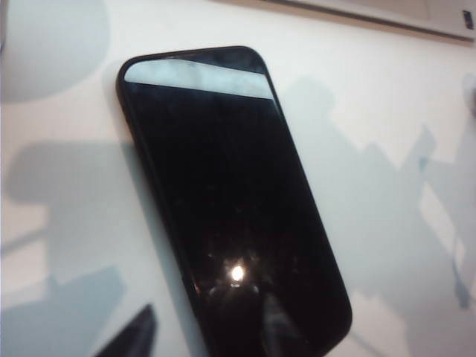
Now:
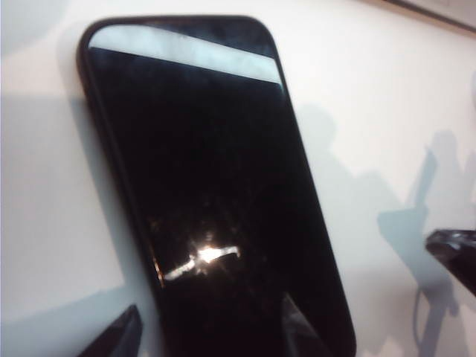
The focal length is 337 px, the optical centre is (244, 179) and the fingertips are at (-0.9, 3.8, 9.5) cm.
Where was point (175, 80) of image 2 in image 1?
[188, 103]
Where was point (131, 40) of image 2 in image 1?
[154, 72]
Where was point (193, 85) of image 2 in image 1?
[202, 105]
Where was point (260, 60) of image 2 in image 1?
[254, 80]
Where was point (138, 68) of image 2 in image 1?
[161, 93]
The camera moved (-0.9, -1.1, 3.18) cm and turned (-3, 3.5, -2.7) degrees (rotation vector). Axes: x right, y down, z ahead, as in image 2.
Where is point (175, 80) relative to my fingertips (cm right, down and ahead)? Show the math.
In image 1: (188, 103)
Lens distortion: small
Without the rotation = (188, 103) rotated by (3, -3.5, 2.7) degrees = (170, 80)
Disparity in x = 170 - 175 = -5 px, too small to triangulate
Depth ~ 11.4 cm
Right of the camera = (x - centre x) * depth / focal length = (175 - 244) * 11.4 / 337 = -2.3 cm
Down from the camera = (y - centre y) * depth / focal length = (80 - 179) * 11.4 / 337 = -3.3 cm
Offset = (right, down, depth) - fingertips = (-2.3, -3.3, 11.4) - (-0.9, 3.8, 9.5) = (-1.4, -7.1, 1.9) cm
Between the fingers? no
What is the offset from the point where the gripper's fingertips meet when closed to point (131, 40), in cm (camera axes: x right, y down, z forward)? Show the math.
In image 1: (154, 72)
Lens distortion: small
Without the rotation = (154, 72) rotated by (3, -3.5, 2.7) degrees = (135, 45)
Disparity in y = 45 - 40 = 5 px, too small to triangulate
Depth ~ 10.7 cm
Right of the camera = (x - centre x) * depth / focal length = (131 - 244) * 10.7 / 337 = -3.6 cm
Down from the camera = (y - centre y) * depth / focal length = (40 - 179) * 10.7 / 337 = -4.4 cm
Offset = (right, down, depth) - fingertips = (-3.6, -4.4, 10.7) - (-0.9, 3.8, 9.5) = (-2.7, -8.2, 1.2) cm
Between the fingers? no
